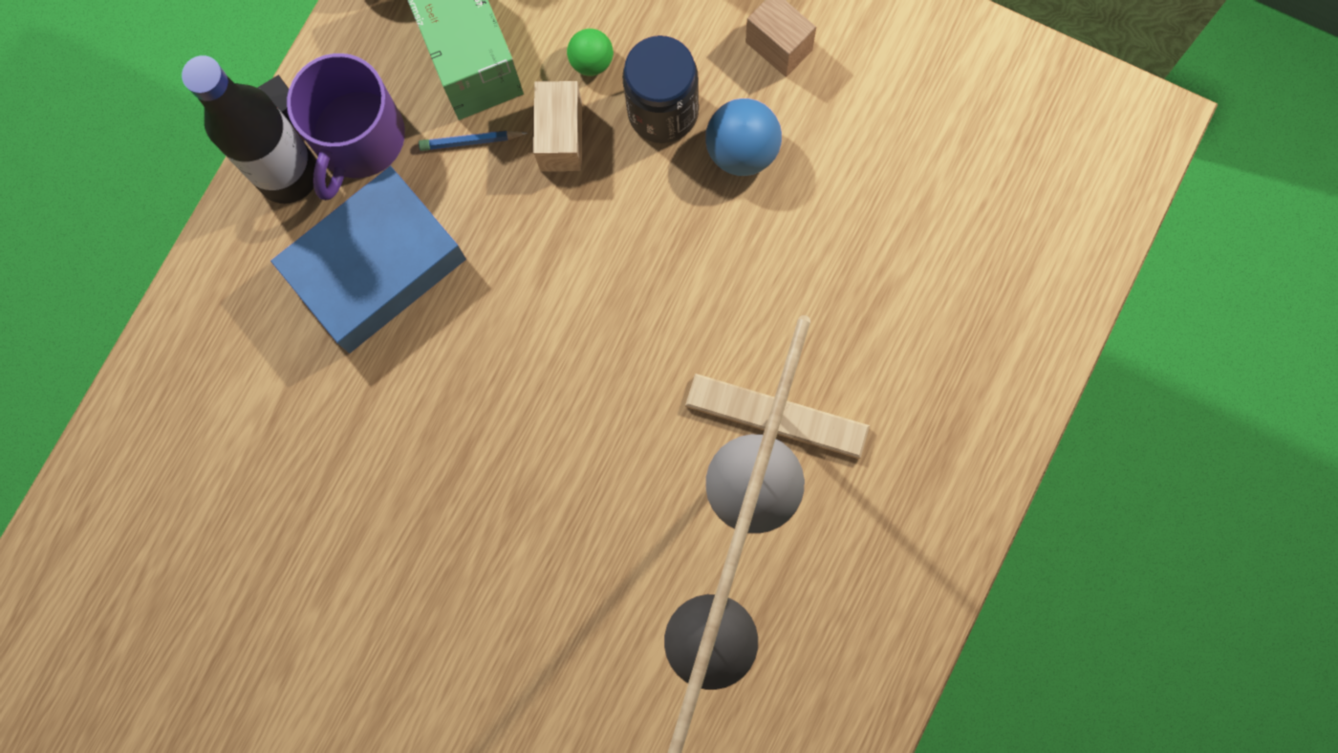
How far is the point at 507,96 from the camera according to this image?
1.340 metres

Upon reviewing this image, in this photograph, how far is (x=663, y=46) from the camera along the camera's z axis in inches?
49.18

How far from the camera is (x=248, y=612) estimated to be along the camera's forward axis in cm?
126.8

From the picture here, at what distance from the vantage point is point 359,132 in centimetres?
134.5

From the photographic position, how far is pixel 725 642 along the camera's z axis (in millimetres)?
993

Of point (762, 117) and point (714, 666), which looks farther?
point (762, 117)

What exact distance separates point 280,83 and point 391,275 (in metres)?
0.217

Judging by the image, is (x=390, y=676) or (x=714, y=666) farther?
(x=390, y=676)

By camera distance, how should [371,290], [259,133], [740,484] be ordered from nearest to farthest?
[740,484] → [259,133] → [371,290]

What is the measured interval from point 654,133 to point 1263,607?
1244 millimetres

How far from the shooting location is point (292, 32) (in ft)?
7.364

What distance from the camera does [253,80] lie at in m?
2.231

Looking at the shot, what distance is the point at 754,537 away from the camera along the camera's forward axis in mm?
1269

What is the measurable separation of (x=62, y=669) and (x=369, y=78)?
584 mm

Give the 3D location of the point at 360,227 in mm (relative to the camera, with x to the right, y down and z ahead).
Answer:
(-272, -131, 1283)

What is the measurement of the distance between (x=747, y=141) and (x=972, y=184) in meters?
0.217

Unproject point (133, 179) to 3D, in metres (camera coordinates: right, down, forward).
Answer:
(-0.812, -0.299, 2.206)

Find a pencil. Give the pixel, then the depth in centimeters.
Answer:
(468, 139), 133.5 centimeters
